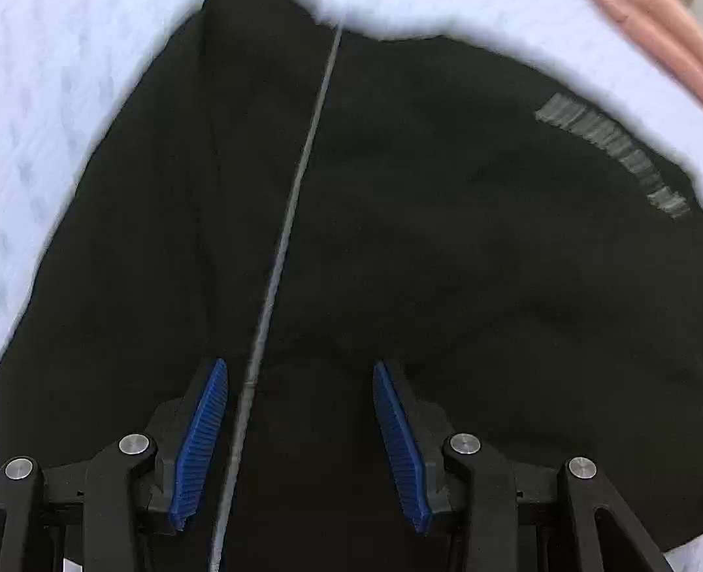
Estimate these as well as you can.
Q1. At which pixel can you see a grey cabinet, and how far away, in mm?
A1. Not visible.

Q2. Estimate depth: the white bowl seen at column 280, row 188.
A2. White bowl not found.

Q3. Point to a large black garment.
A3. column 441, row 260

